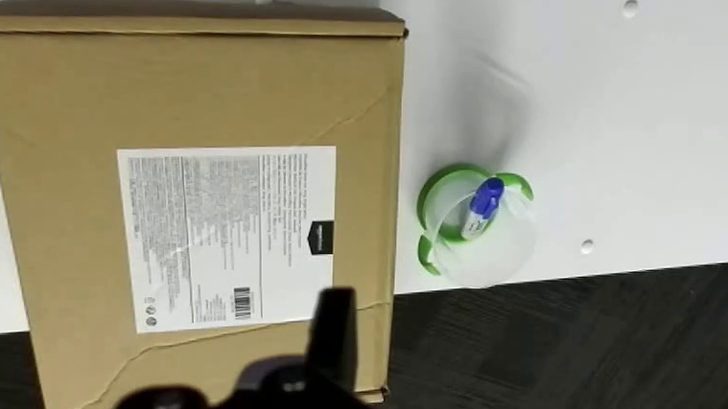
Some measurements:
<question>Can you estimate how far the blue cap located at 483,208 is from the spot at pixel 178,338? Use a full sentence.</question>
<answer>The estimated distance from the blue cap located at 483,208 to the spot at pixel 178,338 is 245 millimeters.</answer>
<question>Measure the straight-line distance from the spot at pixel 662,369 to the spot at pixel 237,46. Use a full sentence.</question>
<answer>The vector from the spot at pixel 662,369 to the spot at pixel 237,46 has a length of 1517 millimeters.</answer>
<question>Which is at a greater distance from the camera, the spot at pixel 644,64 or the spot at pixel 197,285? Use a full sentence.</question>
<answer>Seen from the camera, of the spot at pixel 644,64 and the spot at pixel 197,285 the further one is the spot at pixel 644,64.</answer>
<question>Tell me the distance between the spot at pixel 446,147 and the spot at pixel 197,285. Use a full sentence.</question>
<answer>The Euclidean distance from the spot at pixel 446,147 to the spot at pixel 197,285 measures 235 millimeters.</answer>
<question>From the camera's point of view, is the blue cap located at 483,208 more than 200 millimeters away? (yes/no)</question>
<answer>yes</answer>
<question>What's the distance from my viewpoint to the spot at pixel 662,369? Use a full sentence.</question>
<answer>The spot at pixel 662,369 sits 1637 millimeters from the camera.</answer>
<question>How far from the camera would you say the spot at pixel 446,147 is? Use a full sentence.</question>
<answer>The camera sees the spot at pixel 446,147 at a depth of 599 millimeters.</answer>
